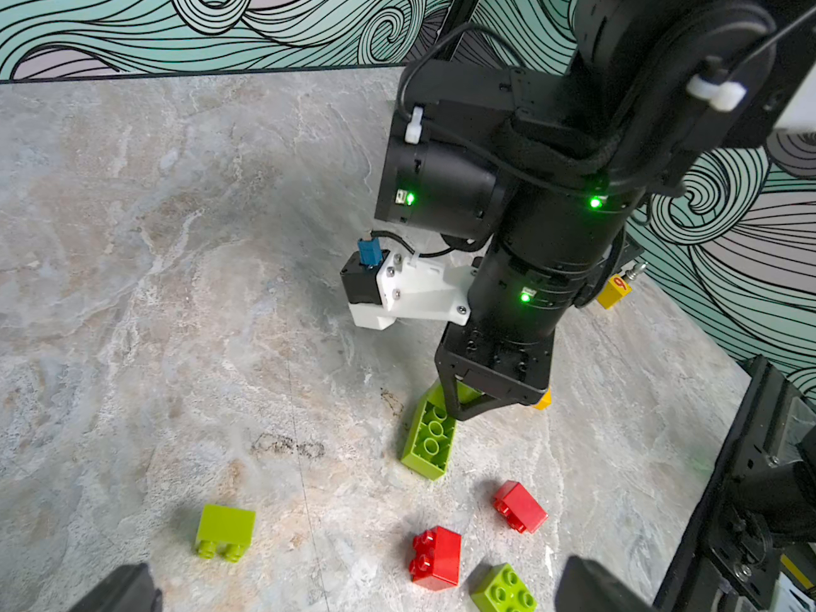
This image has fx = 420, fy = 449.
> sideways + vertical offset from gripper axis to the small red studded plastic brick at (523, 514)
Right 13.2 cm / down 17.6 cm.
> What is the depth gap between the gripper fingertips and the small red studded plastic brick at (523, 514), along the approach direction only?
17.5 cm.
